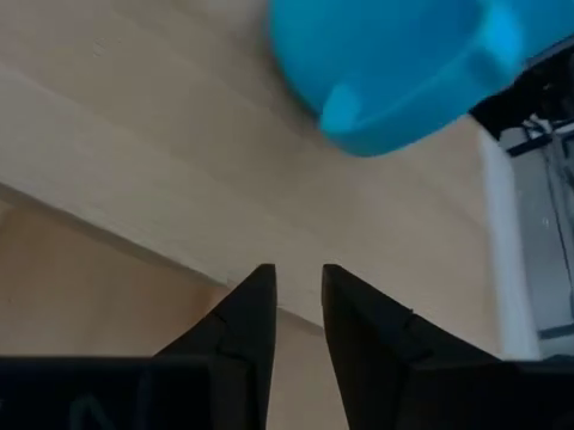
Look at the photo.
### Verify: TCP axis passes within 2 in of the plank at (113, 103). Return a boolean.
False

### I'd like the distance from the camera to the plank at (113, 103).
Around 4.4 in

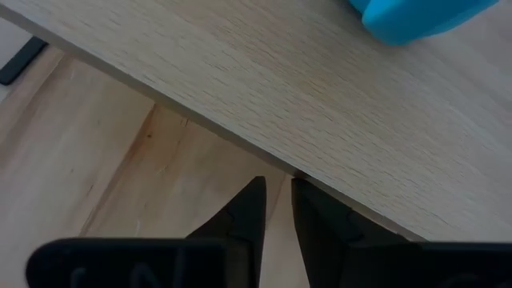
### Verify: TCP axis passes within 1.2 in of the plank at (370, 115). Return a boolean.
False

### I'd like the distance from the camera to the plank at (370, 115).
Around 4.7 in

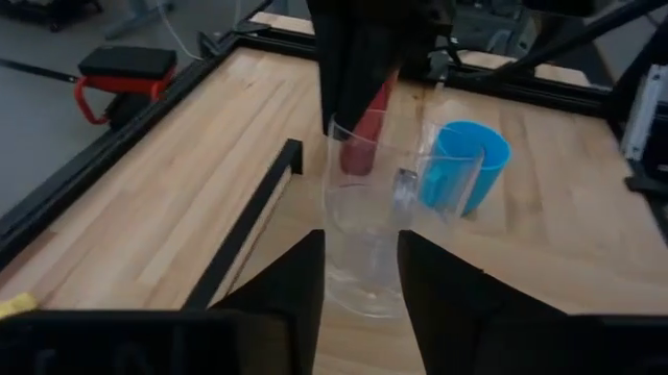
### I'd like the distance from the camera to the blue mug.
Around 16.3 in

